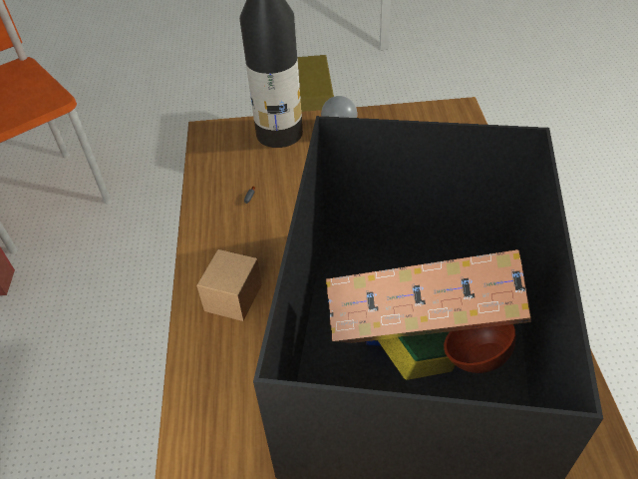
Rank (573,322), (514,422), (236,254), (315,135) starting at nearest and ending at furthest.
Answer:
(514,422)
(573,322)
(315,135)
(236,254)

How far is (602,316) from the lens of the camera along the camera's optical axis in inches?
75.93

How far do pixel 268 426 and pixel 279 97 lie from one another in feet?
2.003

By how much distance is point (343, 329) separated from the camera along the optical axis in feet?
2.164

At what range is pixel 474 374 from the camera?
2.587ft

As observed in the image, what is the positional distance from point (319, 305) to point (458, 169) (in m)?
0.272

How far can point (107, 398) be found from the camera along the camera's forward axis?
180.4cm

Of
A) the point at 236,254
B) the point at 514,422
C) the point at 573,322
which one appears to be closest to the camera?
the point at 514,422

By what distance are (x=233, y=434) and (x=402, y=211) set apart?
1.310 feet

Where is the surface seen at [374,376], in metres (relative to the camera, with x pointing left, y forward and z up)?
(-0.072, 0.793, -0.177)

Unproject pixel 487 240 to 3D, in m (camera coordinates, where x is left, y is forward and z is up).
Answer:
(-0.259, 0.939, -0.002)

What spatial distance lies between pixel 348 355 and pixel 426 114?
560 mm

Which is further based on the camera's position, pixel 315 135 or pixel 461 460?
pixel 315 135

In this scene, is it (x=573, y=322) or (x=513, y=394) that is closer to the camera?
(x=573, y=322)

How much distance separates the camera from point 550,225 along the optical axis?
0.719 m

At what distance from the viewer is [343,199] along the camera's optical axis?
0.916 m

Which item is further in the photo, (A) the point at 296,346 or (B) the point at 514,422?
(A) the point at 296,346

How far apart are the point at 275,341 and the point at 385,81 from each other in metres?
2.430

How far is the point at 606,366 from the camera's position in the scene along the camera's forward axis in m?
1.809

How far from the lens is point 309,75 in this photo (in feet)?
6.808

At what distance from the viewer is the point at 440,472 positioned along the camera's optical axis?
0.636m

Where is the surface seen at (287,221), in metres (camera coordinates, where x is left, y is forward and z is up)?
(0.051, 0.996, 0.030)

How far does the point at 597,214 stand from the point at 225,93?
1685 millimetres
